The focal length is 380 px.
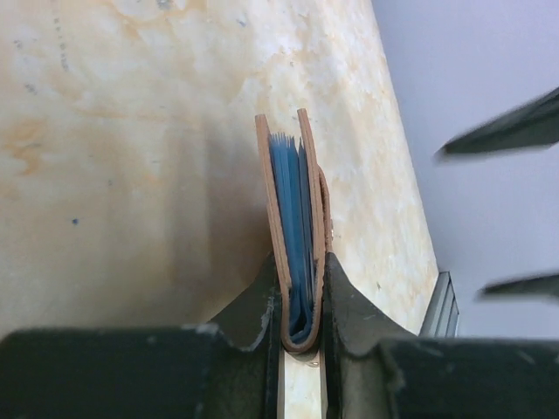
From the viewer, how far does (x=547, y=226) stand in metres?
0.533

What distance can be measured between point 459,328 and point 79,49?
676 mm

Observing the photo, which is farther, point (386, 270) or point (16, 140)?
point (386, 270)

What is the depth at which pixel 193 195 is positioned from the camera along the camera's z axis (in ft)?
0.474

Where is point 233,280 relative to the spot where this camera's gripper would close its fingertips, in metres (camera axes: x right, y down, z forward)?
(-0.028, 0.009, 0.005)

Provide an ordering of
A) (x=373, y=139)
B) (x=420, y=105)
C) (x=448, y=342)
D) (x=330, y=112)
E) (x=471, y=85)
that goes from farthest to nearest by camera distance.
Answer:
1. (x=420, y=105)
2. (x=471, y=85)
3. (x=373, y=139)
4. (x=330, y=112)
5. (x=448, y=342)

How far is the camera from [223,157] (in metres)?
0.165

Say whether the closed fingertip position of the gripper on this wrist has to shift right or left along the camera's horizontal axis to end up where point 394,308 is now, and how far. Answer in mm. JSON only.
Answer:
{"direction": "right", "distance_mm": 93}

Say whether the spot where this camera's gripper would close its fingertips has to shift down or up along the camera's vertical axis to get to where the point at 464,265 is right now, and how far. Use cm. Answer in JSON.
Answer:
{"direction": "down", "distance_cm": 7.4}

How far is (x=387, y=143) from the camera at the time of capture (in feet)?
1.427

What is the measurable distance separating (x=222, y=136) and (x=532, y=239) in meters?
0.563

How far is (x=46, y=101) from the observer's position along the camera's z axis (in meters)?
0.104

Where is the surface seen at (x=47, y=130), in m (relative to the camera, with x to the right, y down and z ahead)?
(-0.061, -0.021, 0.103)

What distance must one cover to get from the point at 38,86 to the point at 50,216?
3.5 cm

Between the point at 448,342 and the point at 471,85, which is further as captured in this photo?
the point at 471,85

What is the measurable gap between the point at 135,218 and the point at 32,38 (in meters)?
0.056

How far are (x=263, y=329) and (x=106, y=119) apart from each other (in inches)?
3.33

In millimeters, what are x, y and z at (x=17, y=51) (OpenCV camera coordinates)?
(-67, -41, 100)

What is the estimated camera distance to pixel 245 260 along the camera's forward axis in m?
0.163

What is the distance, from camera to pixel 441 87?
570 mm

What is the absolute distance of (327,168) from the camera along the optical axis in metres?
0.261

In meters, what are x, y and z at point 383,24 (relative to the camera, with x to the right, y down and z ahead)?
(0.168, -0.298, 0.593)

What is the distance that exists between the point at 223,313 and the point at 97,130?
0.229ft

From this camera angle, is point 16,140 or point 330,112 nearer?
point 16,140

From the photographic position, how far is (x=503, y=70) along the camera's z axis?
1.728 ft

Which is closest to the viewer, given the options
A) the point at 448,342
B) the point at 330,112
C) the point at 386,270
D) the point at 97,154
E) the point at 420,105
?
the point at 448,342

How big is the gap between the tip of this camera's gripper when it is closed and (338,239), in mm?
108
